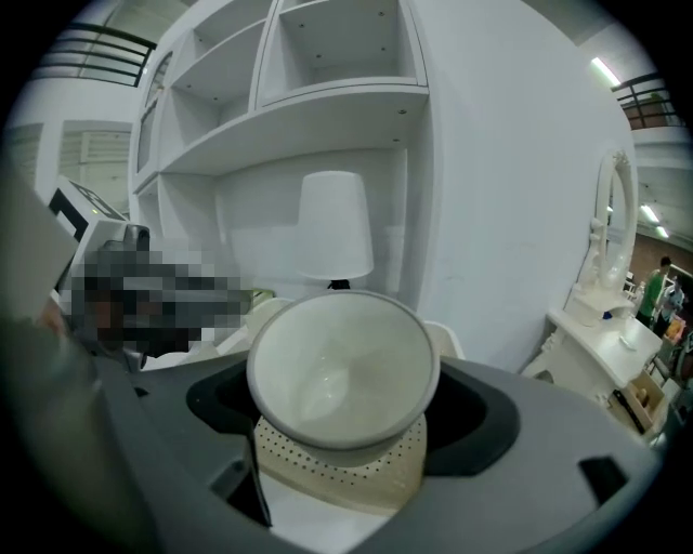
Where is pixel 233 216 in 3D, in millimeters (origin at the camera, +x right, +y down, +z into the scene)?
(-450, -231, 554)

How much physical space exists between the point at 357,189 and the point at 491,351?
2.696 ft

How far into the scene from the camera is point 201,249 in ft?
1.614

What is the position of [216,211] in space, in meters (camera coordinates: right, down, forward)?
(-0.526, -0.256, 0.532)

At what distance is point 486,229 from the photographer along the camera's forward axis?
40.1 cm

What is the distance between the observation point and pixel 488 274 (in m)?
0.443

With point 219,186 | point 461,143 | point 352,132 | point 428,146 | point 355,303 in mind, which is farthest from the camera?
point 219,186

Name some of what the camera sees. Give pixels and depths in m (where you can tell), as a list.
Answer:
- basket floor [348,476]
- cup [340,368]: 0.105 m

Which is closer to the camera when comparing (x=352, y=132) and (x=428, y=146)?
(x=428, y=146)

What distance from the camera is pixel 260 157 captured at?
407 mm

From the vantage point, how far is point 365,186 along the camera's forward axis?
439mm

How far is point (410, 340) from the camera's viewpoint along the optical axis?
89 millimetres

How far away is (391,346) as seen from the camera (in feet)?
0.317

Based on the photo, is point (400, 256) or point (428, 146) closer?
point (428, 146)

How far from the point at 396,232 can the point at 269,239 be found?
17.34 inches

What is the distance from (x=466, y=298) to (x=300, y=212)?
1.863 feet

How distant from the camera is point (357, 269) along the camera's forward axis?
272 millimetres

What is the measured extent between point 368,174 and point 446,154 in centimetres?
23.5
